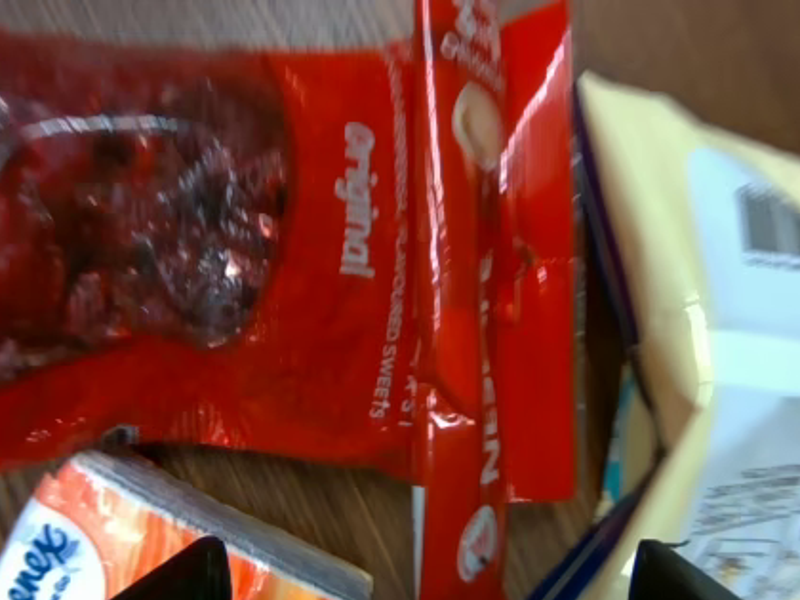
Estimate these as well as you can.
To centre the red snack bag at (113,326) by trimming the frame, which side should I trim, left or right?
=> right
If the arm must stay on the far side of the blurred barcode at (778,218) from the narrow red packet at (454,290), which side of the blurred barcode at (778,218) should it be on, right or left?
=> right
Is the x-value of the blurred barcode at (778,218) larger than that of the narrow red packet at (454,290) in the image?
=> yes
